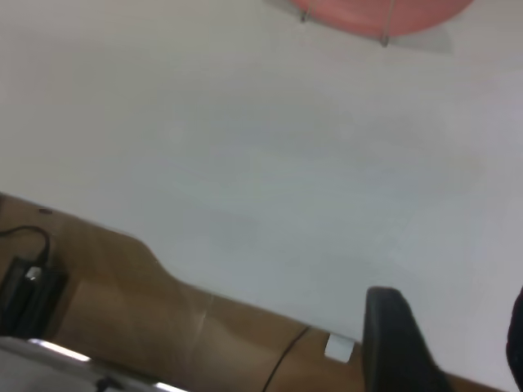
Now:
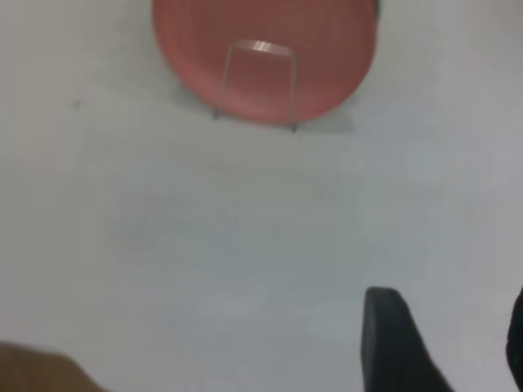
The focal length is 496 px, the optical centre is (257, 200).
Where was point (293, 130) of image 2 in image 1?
[384, 44]
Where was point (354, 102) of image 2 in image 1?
[457, 18]
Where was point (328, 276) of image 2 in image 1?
[394, 207]
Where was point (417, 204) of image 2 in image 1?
[503, 143]
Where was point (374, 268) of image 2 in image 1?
[443, 205]
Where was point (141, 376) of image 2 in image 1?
[204, 274]
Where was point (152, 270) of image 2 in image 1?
[222, 177]
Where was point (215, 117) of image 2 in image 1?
[302, 20]
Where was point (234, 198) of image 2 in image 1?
[310, 114]
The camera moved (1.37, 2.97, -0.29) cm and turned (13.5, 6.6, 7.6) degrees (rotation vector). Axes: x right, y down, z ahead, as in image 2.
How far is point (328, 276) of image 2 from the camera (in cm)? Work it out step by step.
Same point in image 1: (394, 207)
Lens distortion: small
With the camera's turn undone = (394, 207) rotated by (-13.5, -6.6, -7.6) degrees = (344, 310)
Disparity in y = 310 - 276 = 34 px
Pixels from centre = 310 - 200 = 110 px
Depth = (focal length * move down - pixels from centre * move ahead) / disparity = (496 * 2.97 - 110 * (-0.29)) / 34 = (1473.12 - (-31.9)) / 34 = 1505.02 / 34 = 44.3 cm
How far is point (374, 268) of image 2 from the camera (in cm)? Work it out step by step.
Same point in image 1: (443, 205)
Lens distortion: small
With the camera's turn undone = (443, 205) rotated by (-13.5, -6.6, -7.6) degrees = (391, 301)
Disparity in y = 301 - 268 = 33 px
Pixels from centre = 301 - 200 = 101 px
Depth = (focal length * move down - pixels from centre * move ahead) / disparity = (496 * 2.97 - 101 * (-0.29)) / 33 = (1473.12 - (-29.29)) / 33 = 1502.41 / 33 = 45.5 cm
